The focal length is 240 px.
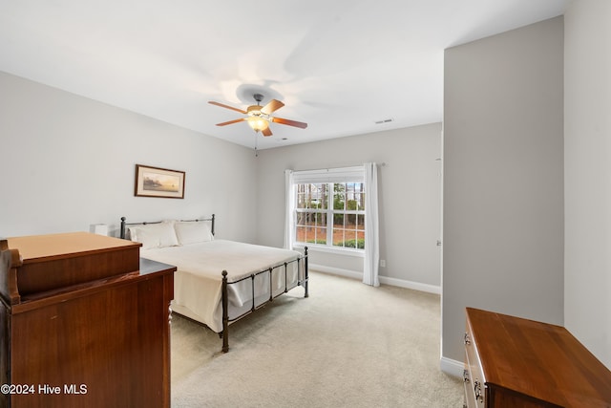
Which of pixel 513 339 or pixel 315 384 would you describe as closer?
pixel 513 339

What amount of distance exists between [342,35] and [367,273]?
3488mm

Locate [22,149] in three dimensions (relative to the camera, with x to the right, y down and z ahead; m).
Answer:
(-3.14, -0.60, 2.68)

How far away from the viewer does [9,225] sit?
8.53ft

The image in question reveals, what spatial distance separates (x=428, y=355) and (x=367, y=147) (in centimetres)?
326

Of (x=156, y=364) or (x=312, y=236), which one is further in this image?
(x=312, y=236)

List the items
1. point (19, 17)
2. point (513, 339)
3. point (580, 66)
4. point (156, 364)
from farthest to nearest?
point (19, 17)
point (580, 66)
point (513, 339)
point (156, 364)

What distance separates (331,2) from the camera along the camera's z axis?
63.5 inches

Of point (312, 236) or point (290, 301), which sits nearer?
point (290, 301)

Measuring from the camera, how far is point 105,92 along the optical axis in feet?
9.72

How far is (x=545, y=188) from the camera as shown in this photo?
5.63 ft

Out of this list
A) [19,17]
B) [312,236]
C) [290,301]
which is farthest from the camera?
[312,236]

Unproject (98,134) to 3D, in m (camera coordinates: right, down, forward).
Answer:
(-2.79, -0.94, 3.26)

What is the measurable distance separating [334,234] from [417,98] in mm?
2810

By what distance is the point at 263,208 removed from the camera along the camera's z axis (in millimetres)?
5676

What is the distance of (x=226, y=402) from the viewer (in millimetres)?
1705

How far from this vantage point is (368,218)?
4238mm

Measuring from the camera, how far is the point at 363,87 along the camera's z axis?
2740mm

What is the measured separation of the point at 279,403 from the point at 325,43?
2.77 m

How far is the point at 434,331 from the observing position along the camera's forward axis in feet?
8.78

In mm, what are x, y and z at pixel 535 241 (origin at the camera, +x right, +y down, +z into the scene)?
(1646, 267, 1735)

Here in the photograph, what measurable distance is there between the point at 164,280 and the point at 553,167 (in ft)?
8.16

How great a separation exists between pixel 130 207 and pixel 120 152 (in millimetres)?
816
